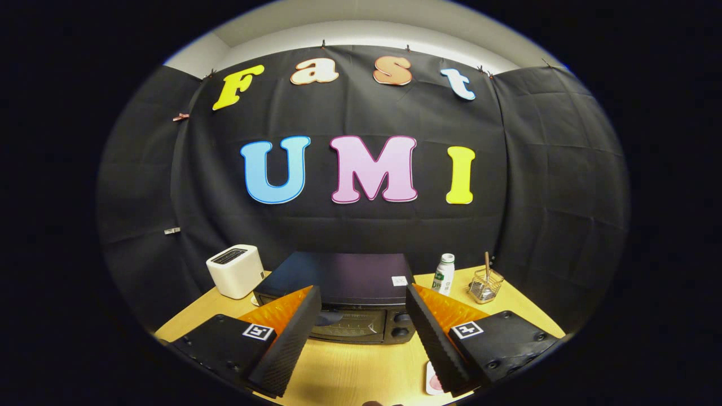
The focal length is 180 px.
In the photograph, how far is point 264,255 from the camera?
2.459 ft

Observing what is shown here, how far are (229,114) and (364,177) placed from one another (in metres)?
0.83

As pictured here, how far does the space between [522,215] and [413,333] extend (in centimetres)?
92.6

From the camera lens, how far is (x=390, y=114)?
726mm

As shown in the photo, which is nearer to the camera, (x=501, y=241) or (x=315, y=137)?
(x=315, y=137)

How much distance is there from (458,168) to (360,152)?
1.555 feet

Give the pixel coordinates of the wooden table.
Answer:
(361, 372)

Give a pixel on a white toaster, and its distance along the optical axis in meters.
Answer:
[236,270], 0.445 meters

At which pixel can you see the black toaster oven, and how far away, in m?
[344,294], 0.298 m

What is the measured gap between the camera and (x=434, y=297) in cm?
11.1

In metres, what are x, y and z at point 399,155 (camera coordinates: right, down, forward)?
(0.144, -0.268, 0.753)

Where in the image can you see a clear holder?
(484,284)

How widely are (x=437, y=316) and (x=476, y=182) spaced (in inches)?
35.93

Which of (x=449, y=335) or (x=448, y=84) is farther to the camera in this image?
(x=448, y=84)

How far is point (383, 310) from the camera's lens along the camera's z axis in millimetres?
270

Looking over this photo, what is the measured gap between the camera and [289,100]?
66.6cm

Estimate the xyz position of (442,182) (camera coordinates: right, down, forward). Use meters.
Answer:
(0.349, -0.144, 0.787)

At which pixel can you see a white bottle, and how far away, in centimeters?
(444,274), 45.3 centimeters

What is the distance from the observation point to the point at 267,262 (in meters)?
0.76

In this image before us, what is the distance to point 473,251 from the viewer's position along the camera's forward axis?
2.793 feet

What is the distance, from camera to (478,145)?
78.5cm

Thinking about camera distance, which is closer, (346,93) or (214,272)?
(214,272)
